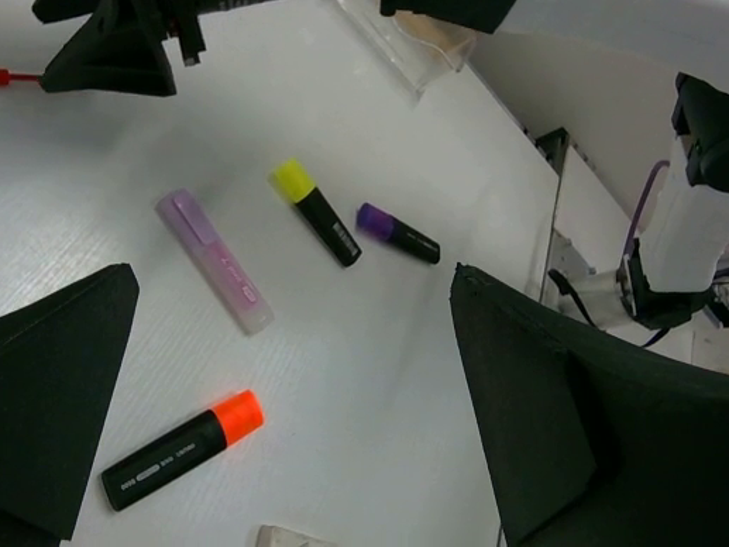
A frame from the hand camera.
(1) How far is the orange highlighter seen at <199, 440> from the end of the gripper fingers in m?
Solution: 0.23 m
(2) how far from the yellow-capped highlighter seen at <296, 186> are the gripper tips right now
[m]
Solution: 0.32 m
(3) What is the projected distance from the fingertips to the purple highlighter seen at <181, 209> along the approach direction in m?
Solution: 0.17 m
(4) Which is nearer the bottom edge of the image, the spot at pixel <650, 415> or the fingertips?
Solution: the spot at pixel <650, 415>
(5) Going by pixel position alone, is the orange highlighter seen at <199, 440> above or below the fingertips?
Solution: below
